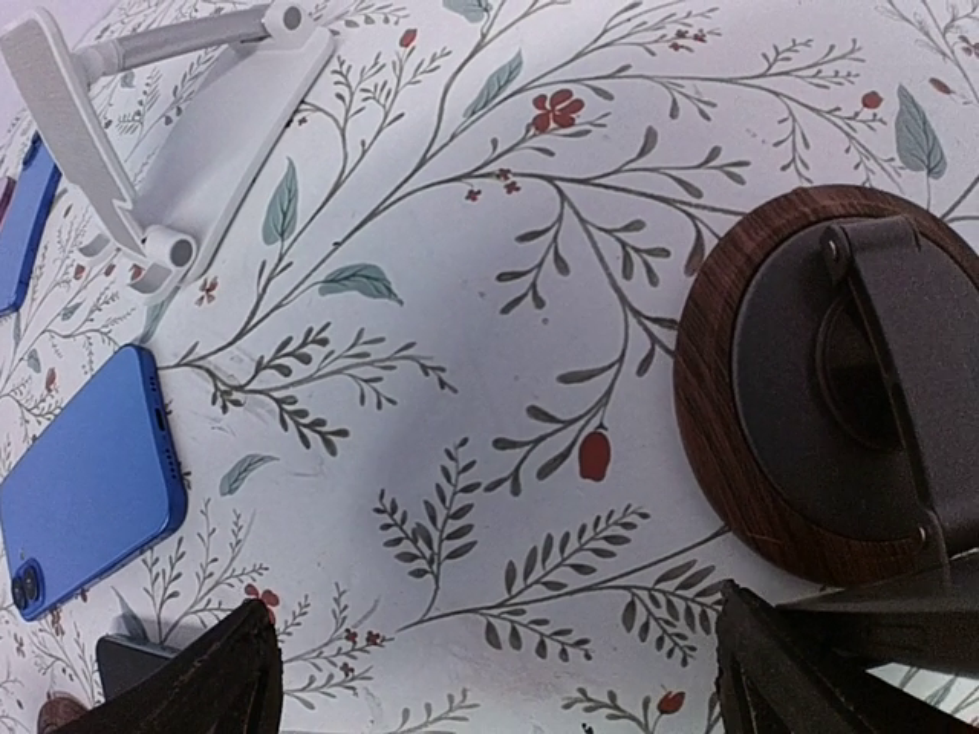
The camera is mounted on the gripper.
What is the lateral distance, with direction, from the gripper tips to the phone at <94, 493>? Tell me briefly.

Approximately 5.8 inches to the left.

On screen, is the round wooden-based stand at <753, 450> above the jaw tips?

Yes.

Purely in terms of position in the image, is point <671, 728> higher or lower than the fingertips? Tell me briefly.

Point <671, 728> is lower in the image.

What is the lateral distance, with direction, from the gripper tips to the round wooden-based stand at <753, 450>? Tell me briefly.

Approximately 2.0 inches to the right.

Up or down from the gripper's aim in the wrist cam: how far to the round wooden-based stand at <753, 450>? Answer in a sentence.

You need 1.2 inches up.

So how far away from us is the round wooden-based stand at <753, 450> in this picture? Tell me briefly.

Around 3.8 inches.

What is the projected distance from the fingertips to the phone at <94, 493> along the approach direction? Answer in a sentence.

The phone at <94, 493> is 2.1 inches ahead.

